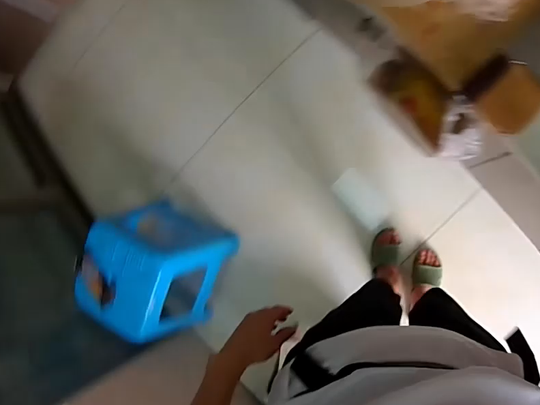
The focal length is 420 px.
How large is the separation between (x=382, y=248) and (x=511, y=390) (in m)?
1.027

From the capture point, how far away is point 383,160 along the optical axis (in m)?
1.332

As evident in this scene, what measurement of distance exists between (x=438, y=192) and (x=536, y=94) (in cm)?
79.8

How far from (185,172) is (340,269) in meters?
0.681

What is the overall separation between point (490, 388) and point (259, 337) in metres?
0.305

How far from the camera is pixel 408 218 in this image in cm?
133.2

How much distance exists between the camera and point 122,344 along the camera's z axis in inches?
54.30

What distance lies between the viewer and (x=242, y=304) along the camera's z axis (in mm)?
1476

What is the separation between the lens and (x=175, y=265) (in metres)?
1.227

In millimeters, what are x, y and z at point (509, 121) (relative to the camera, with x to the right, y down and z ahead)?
(335, -120, 517)

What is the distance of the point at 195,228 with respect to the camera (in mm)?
1470

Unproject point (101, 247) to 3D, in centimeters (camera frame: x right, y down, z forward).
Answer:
(-52.5, 13.2, 121.4)

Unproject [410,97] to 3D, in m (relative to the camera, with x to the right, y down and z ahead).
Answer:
(0.243, -0.188, 0.694)

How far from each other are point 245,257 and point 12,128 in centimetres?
137.4

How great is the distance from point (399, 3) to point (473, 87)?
18.4cm

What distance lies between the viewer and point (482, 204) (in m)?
1.211

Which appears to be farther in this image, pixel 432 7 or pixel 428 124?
pixel 428 124

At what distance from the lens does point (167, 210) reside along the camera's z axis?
1.514 m

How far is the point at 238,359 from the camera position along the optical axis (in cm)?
48.6
